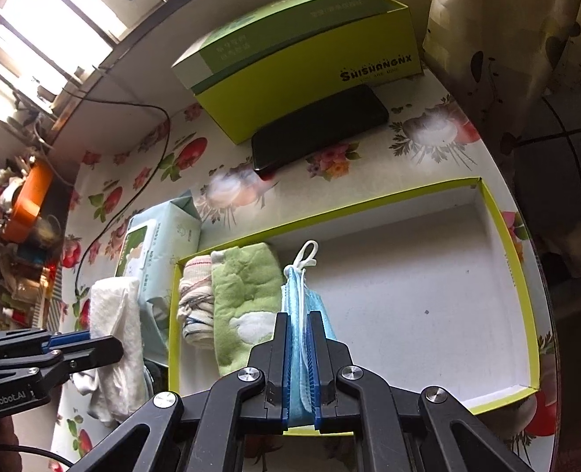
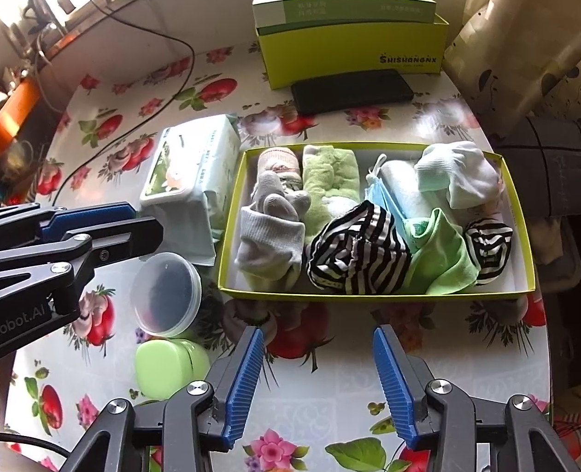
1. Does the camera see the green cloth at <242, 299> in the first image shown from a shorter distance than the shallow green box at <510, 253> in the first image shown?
no
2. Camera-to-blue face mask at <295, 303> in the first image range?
Close to 134 mm.
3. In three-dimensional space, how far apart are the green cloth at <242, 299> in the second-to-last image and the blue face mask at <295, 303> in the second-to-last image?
Somewhere around 79 mm.
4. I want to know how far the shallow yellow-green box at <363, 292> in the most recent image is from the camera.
Roughly 218 mm from the viewpoint.
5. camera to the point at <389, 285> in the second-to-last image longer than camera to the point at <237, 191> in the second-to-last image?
no
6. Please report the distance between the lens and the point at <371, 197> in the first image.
I'd estimate 232 mm.
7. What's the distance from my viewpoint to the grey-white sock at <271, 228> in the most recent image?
I'd estimate 216 mm.
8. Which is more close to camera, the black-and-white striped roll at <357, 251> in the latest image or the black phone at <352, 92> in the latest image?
Pretty sure it's the black-and-white striped roll.
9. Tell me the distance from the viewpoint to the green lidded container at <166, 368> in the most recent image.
186 mm from the camera.
